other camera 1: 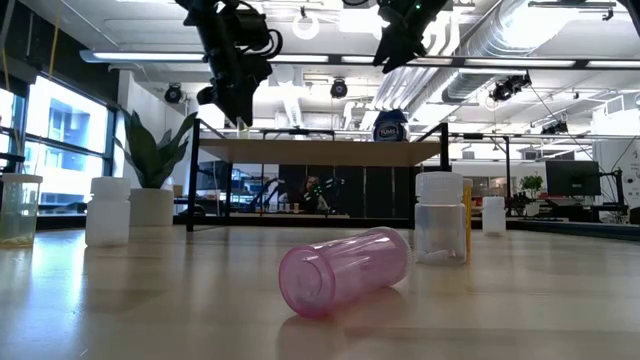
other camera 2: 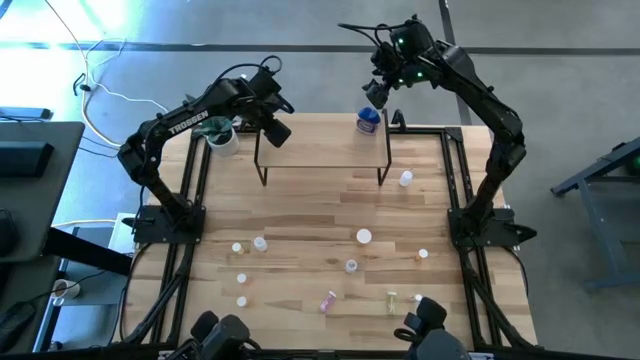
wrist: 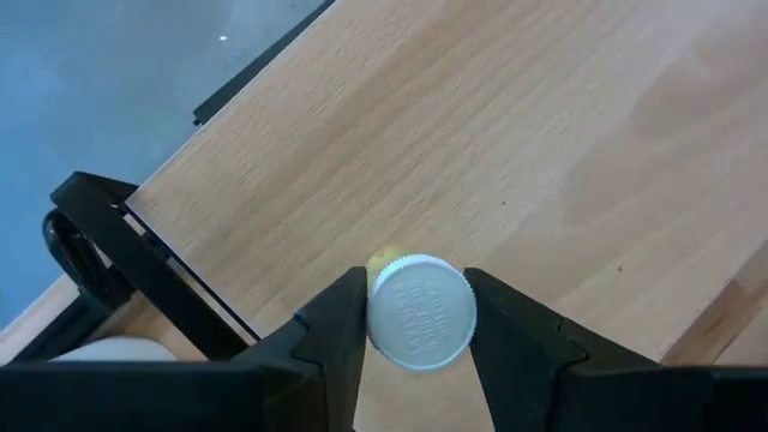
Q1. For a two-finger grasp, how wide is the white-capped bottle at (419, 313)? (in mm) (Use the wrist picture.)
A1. 25

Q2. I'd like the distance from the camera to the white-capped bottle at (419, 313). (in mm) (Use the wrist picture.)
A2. 89

